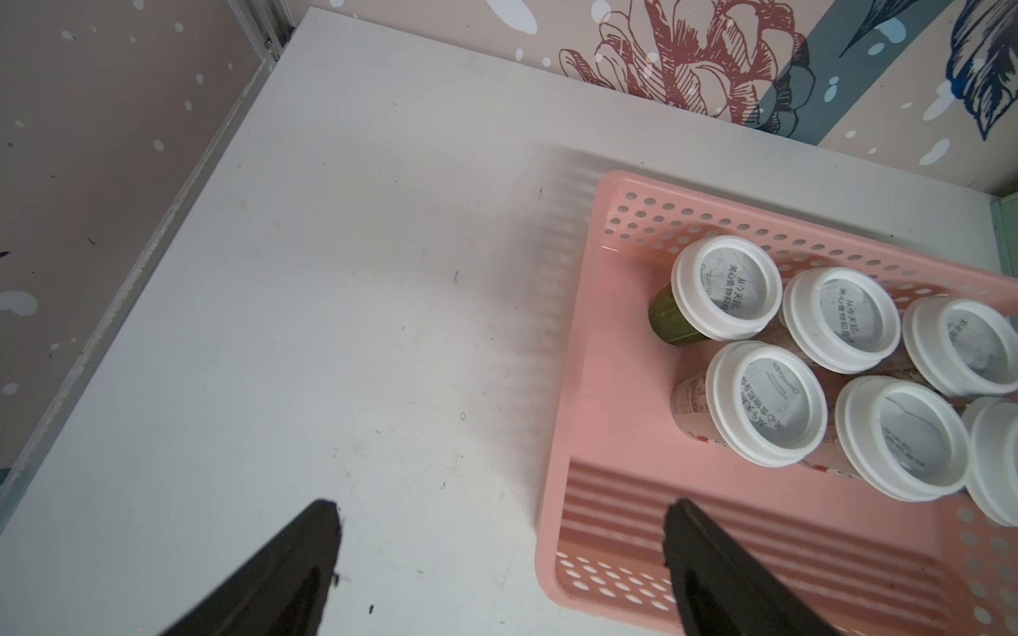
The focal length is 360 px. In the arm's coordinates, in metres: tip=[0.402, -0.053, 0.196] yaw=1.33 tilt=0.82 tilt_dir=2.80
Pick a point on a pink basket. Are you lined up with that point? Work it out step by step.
Pink basket: at (892, 566)
Going straight down, the gripper lands at: (477, 470)
Offset right in the picture: about 0.317 m
Offset up in the picture: about -0.066 m
Picture right, in the arm's axes = (cos(yaw), sin(yaw)) = (cos(1.33), sin(1.33)) = (0.238, 0.971)
Picture up, in the arm's axes = (-sin(yaw), cos(yaw)) = (-0.971, 0.238)
Move = offset right * picture right + offset up * picture up = 0.317 * (0.238, 0.971) + (-0.066) * (-0.971, 0.238) = (0.140, 0.292) m
New position = tip + move = (0.402, -0.053) + (0.140, 0.292) = (0.542, 0.239) m
Length of the move = sqrt(0.140^2 + 0.292^2) = 0.324 m
Lined up (within 0.02 m)? 0.324 >= 0.02, so no
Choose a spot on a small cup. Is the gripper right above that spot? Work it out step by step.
Small cup: at (903, 438)
Going straight down, the gripper lands at: (477, 470)
Offset right in the picture: about 0.261 m
Offset up in the picture: about 0.019 m
Picture right, in the arm's axes = (cos(yaw), sin(yaw)) = (cos(1.33), sin(1.33)) = (0.238, 0.971)
Picture up, in the arm's axes = (-sin(yaw), cos(yaw)) = (-0.971, 0.238)
Move = offset right * picture right + offset up * picture up = 0.261 * (0.238, 0.971) + 0.019 * (-0.971, 0.238) = (0.044, 0.258) m
New position = tip + move = (0.402, -0.053) + (0.044, 0.258) = (0.446, 0.205) m
Length of the move = sqrt(0.044^2 + 0.258^2) = 0.262 m
Lined up (within 0.02 m)? 0.262 >= 0.02, so no
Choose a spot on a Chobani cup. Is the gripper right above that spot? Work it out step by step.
Chobani cup: at (719, 301)
Going straight down, the gripper lands at: (477, 470)
Offset right in the picture: about 0.162 m
Offset up in the picture: about 0.104 m
Picture right, in the arm's axes = (cos(yaw), sin(yaw)) = (cos(1.33), sin(1.33)) = (0.238, 0.971)
Picture up, in the arm's axes = (-sin(yaw), cos(yaw)) = (-0.971, 0.238)
Move = offset right * picture right + offset up * picture up = 0.162 * (0.238, 0.971) + 0.104 * (-0.971, 0.238) = (-0.062, 0.182) m
New position = tip + move = (0.402, -0.053) + (-0.062, 0.182) = (0.340, 0.129) m
Length of the move = sqrt((-0.062)^2 + 0.182^2) = 0.192 m
Lined up (within 0.02 m)? 0.192 >= 0.02, so no
